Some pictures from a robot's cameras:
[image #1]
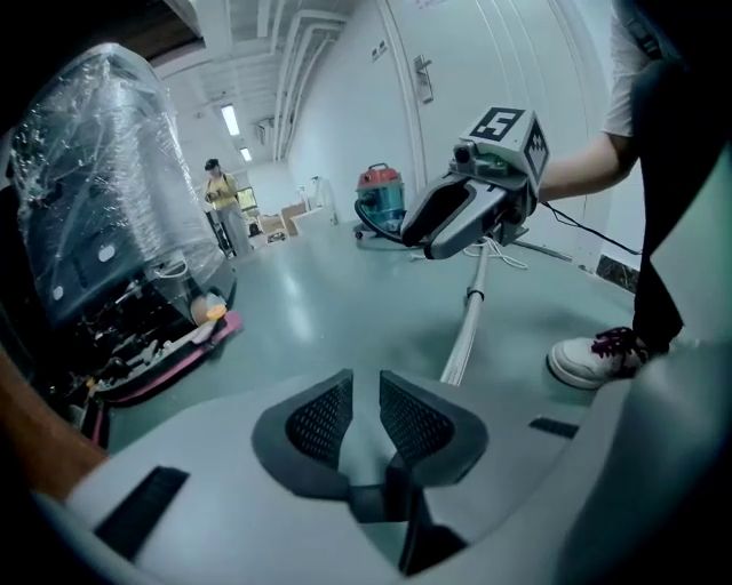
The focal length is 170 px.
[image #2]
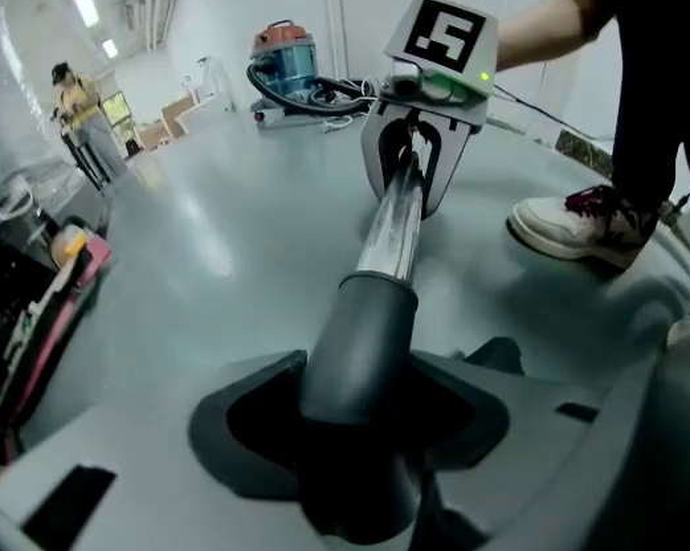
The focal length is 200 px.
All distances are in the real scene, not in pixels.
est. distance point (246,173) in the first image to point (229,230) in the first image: 477.5 centimeters
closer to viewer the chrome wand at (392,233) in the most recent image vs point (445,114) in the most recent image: The chrome wand at (392,233) in the most recent image
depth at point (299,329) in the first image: 45.5 centimeters
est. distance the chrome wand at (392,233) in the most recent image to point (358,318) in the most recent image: 5.3 centimeters
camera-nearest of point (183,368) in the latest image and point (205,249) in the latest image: Point (183,368) in the latest image
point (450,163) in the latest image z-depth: 14.8 centimeters
